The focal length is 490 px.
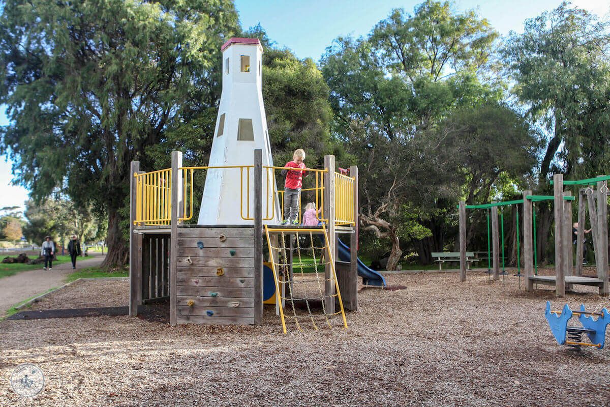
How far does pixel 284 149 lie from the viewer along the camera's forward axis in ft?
62.1

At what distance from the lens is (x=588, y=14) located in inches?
809

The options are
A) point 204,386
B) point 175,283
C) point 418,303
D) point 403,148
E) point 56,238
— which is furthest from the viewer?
point 56,238

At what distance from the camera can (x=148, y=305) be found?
1037 cm

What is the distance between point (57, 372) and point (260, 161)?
412cm

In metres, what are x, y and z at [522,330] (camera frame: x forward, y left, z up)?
(7.24, -3.24, -1.88)

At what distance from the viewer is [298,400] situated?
421 cm

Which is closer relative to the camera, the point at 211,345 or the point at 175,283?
the point at 211,345

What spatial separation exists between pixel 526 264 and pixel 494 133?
34.5 ft

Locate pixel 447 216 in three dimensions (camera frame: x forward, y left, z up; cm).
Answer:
(2522, -738, -70)

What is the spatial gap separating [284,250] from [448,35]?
23.2 m

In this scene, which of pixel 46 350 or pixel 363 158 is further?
pixel 363 158

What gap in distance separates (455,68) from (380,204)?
13521mm

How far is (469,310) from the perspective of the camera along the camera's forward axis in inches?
367

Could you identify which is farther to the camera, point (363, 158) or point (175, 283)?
point (363, 158)

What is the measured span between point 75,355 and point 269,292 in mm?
4569

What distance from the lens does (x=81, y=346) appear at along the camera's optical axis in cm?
638

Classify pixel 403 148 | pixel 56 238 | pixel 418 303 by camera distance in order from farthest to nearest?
pixel 56 238, pixel 403 148, pixel 418 303

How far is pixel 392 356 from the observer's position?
18.6ft

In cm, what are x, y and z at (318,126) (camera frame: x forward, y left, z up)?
(1938, -54, 304)

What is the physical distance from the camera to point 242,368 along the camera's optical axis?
5234 millimetres

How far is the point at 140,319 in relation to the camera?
28.6ft

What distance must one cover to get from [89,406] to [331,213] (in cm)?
530
